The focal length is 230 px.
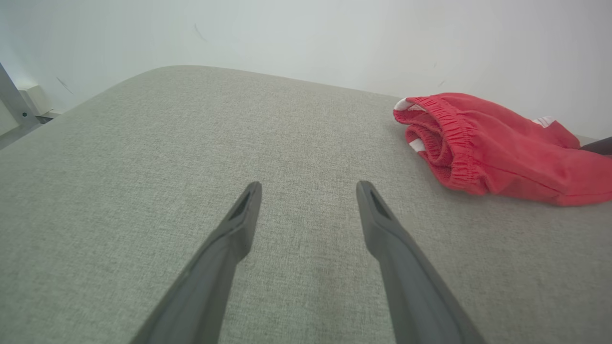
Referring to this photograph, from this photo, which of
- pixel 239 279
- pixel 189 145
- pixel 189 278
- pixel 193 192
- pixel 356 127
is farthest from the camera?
pixel 356 127

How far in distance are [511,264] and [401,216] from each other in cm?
8.7

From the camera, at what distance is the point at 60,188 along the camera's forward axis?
0.177m

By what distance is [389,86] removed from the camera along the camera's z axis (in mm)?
565

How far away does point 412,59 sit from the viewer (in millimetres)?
522

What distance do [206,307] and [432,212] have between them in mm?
187

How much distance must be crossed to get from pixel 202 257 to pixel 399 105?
0.821ft

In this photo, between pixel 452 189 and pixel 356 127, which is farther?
pixel 356 127

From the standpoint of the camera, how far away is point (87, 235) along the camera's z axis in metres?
0.153

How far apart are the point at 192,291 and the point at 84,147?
247mm

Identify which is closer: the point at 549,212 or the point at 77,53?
the point at 549,212

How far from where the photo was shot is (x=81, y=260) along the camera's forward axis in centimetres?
14.2

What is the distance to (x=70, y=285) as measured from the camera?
0.430 feet

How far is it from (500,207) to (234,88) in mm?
346

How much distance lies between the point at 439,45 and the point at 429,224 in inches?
19.52

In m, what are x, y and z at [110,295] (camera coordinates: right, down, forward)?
(-0.118, 0.069, 0.131)

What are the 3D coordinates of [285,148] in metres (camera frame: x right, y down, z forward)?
(-0.022, -0.033, 0.231)

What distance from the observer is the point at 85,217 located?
0.161m

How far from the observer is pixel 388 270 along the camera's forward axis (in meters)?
0.074

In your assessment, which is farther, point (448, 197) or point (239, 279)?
point (448, 197)

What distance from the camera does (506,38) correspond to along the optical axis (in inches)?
18.49

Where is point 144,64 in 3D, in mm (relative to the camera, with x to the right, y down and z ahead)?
(-437, -313, 596)

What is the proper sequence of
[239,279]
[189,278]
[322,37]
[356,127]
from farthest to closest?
[322,37] > [356,127] > [239,279] > [189,278]
